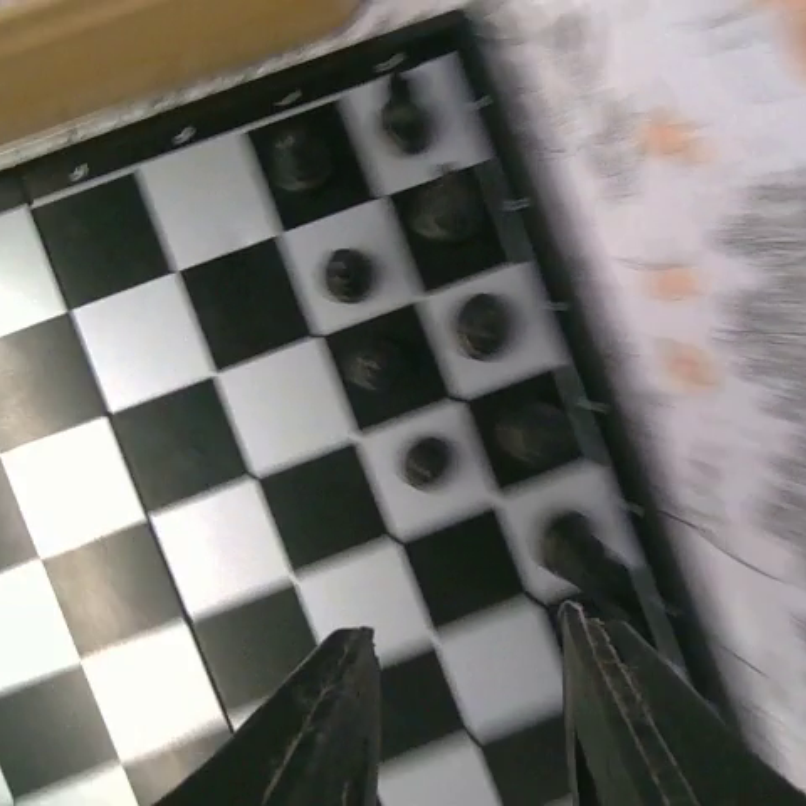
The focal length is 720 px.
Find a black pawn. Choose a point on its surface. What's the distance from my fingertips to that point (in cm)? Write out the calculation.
Where the fingertips would meet: at (487, 666), depth ≈ 9.5 cm
Black pawn: at (348, 272), depth ≈ 20.7 cm
Ahead = object depth − fingertip depth = 20.7 − 9.5 = 11.2 cm
Right of the fingertips ≈ -3.8 cm
Down from the fingertips ≈ -7.3 cm
Straight-line distance = √(ahead² + right² + down²) = √(11.2² + (-3.8)² + (-7.3)²) = 13.9 cm
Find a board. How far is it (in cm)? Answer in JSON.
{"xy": [126, 418], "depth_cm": 20.7}
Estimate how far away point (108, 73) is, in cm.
20.2
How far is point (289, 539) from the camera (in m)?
0.210
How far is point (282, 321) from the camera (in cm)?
21.0
